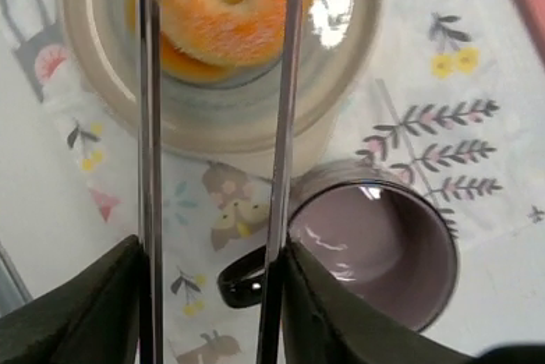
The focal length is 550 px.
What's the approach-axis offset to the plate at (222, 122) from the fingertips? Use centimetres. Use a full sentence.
The gripper's remaining advance to be level with the plate at (222, 122) is 16 centimeters.
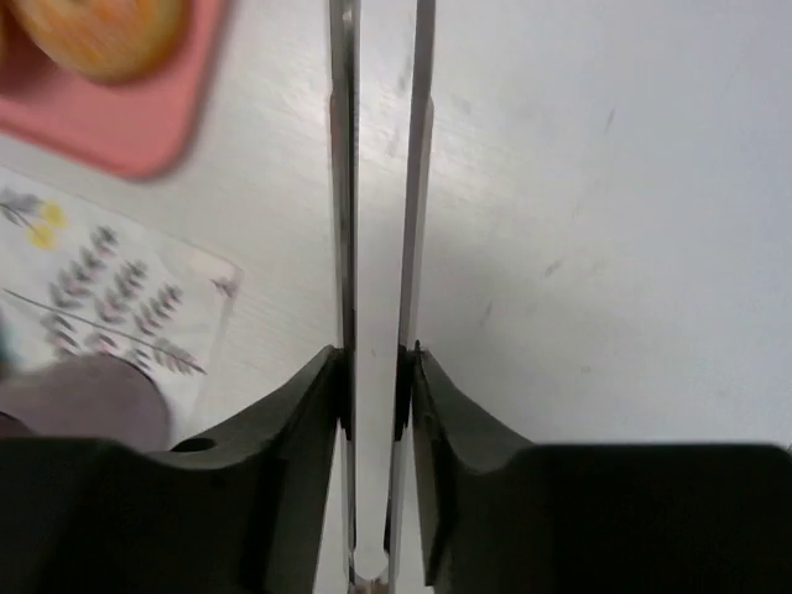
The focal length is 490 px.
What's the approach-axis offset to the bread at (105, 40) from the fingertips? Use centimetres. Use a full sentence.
The gripper's remaining advance to be level with the bread at (105, 40) is 15 centimeters.
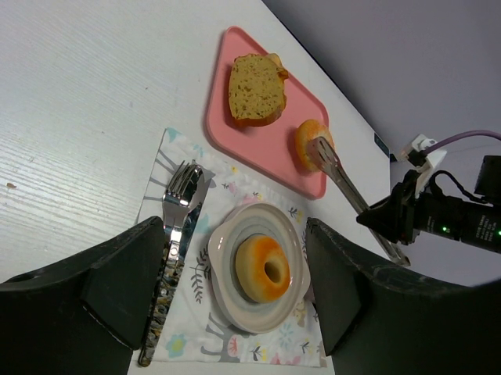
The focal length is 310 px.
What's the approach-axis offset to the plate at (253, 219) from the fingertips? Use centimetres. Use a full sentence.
The gripper's remaining advance to be level with the plate at (253, 219) is 18 centimeters.
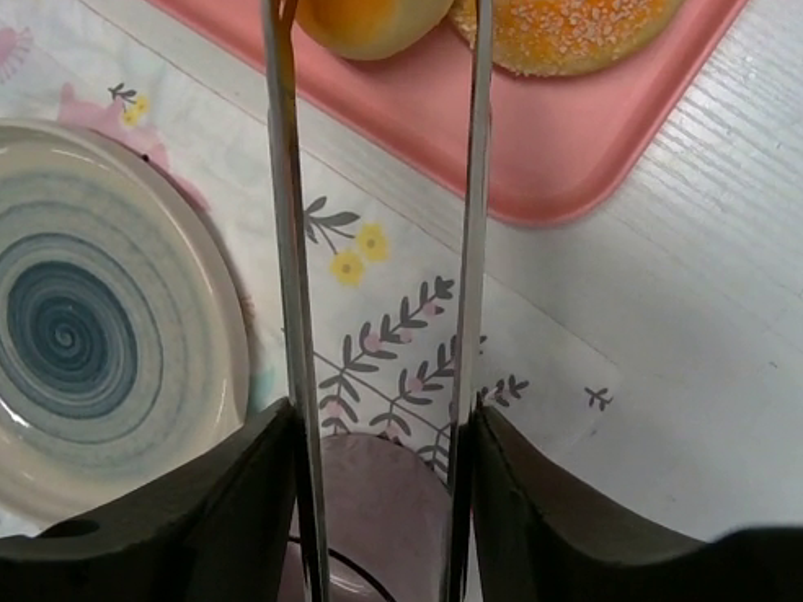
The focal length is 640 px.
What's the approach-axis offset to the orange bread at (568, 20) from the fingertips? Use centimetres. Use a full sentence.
The gripper's remaining advance to be level with the orange bread at (568, 20) is 11 centimeters.
